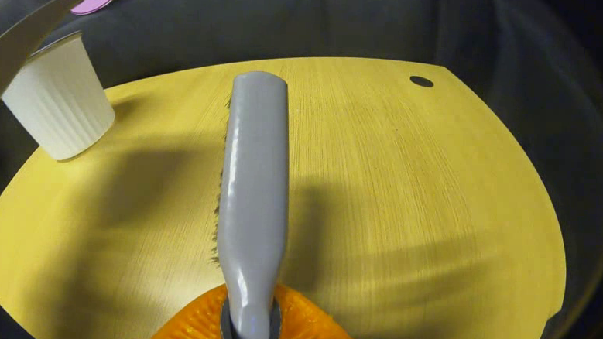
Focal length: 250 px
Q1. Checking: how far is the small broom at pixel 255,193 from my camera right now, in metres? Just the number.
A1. 0.106

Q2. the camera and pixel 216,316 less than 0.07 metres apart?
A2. No

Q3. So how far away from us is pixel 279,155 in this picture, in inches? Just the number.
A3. 4.6

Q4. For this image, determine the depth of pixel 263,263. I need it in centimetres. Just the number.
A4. 9.6

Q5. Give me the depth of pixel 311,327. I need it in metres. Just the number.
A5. 0.087

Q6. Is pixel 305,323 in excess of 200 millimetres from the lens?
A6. No

